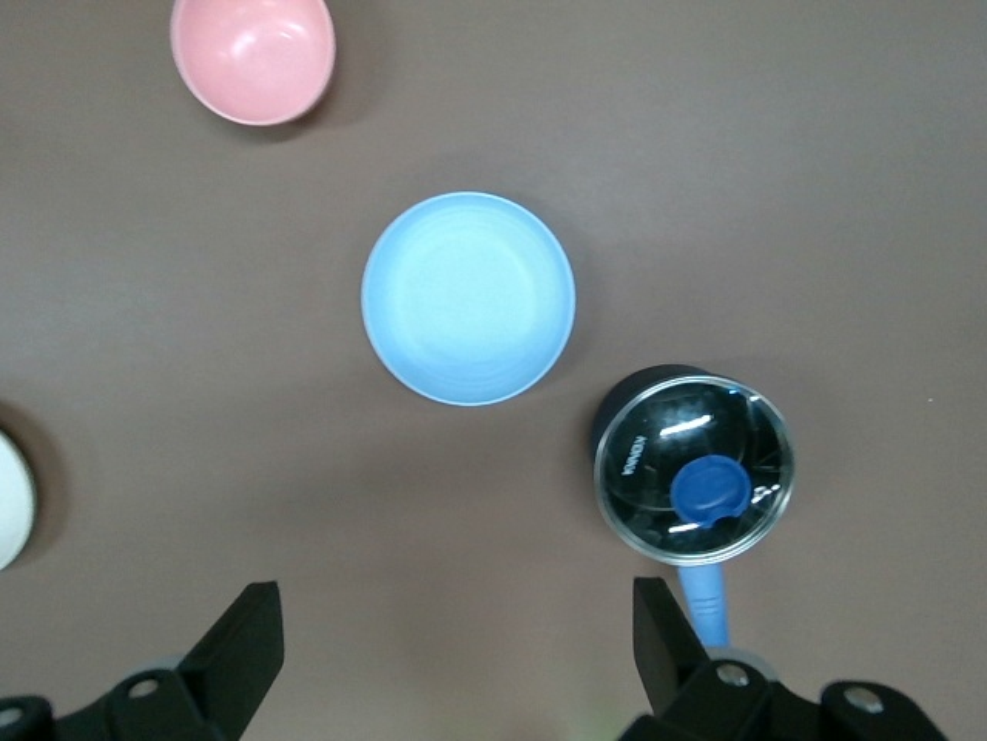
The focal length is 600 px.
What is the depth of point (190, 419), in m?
0.606
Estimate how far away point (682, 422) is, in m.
0.527
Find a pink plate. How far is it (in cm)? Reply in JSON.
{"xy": [255, 57], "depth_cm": 54.6}
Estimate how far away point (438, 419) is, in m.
0.600
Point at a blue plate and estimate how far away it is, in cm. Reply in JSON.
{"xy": [468, 277], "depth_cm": 57.7}
